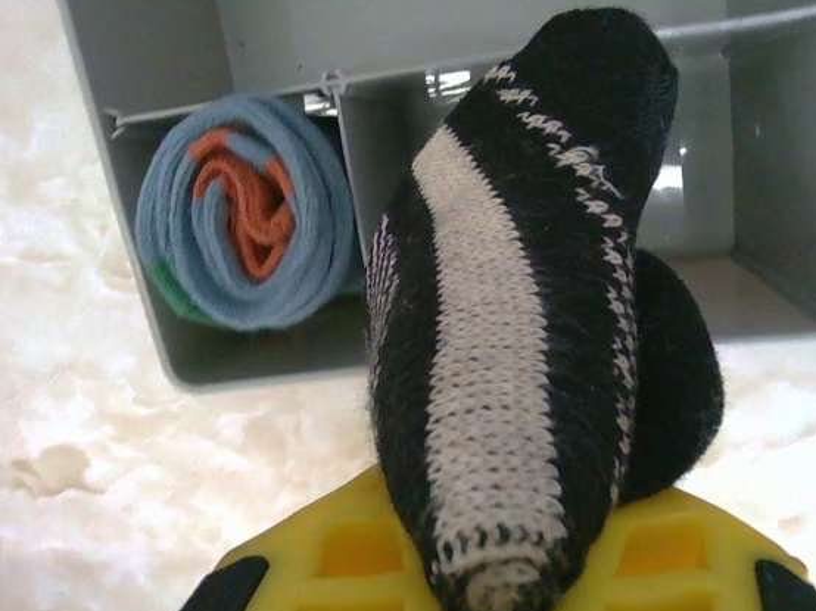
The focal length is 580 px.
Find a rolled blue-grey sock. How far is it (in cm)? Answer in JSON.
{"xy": [245, 230], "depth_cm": 13.7}
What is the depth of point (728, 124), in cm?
21.3
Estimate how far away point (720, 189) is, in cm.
21.8
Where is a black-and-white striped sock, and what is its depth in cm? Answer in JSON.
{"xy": [516, 357], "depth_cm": 7.0}
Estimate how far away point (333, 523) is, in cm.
7.1
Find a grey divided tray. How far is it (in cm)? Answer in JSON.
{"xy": [131, 64], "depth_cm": 16.6}
